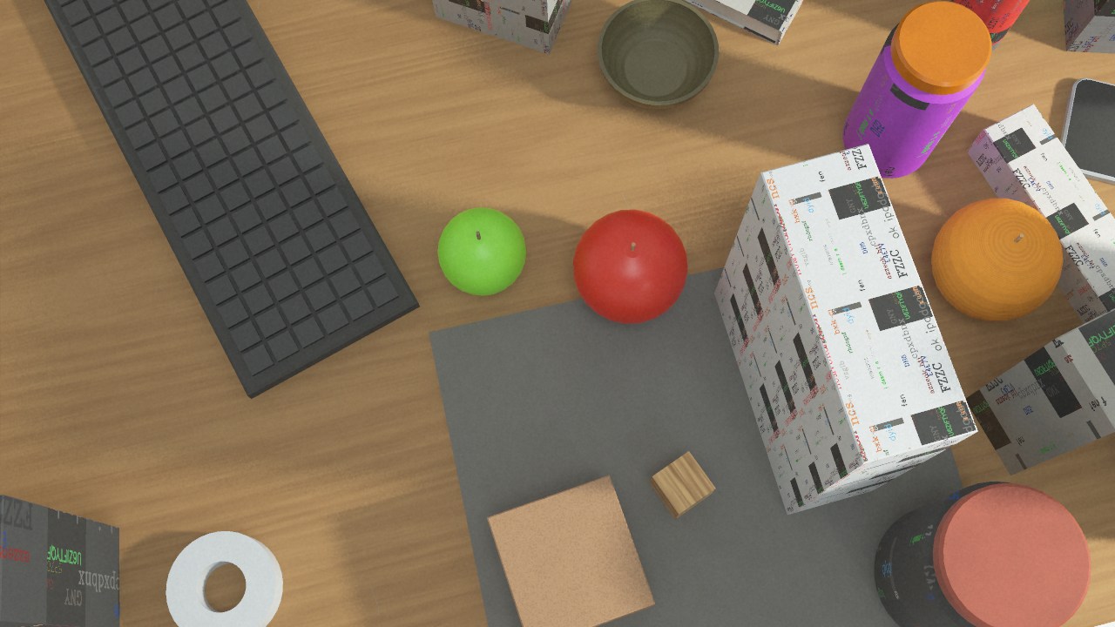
closer one (the keyboard at pixel column 237, row 179, the jar at pixel column 918, row 85): the jar
the block at pixel column 682, row 485 depth: 0.77 m
the spot at pixel column 615, row 49 observed depth: 0.88 m
the spot at pixel column 321, row 284 distance to camera: 0.82 m
